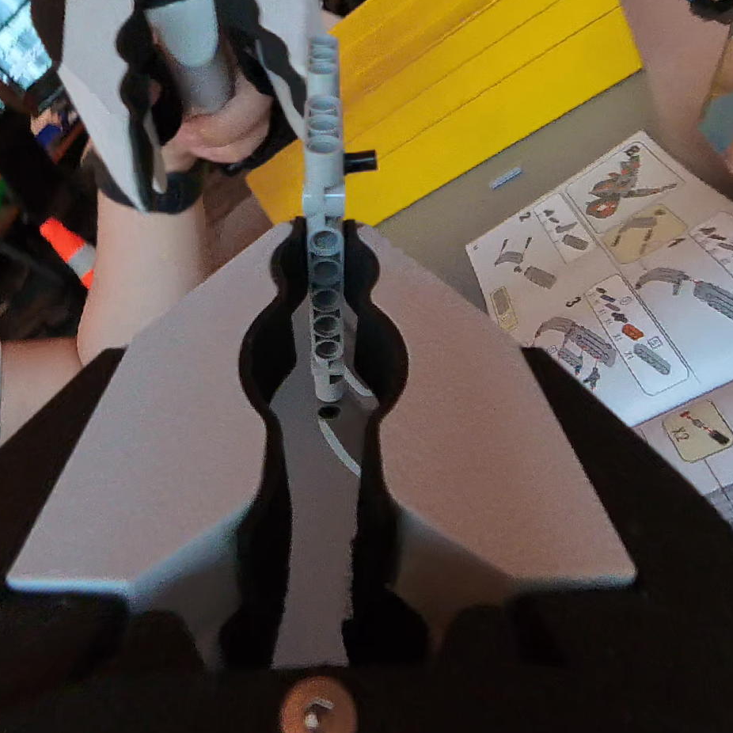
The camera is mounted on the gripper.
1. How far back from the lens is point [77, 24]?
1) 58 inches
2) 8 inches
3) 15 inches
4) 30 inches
2
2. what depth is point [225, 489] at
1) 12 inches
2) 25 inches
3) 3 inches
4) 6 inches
3
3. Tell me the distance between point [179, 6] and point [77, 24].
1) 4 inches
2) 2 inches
2
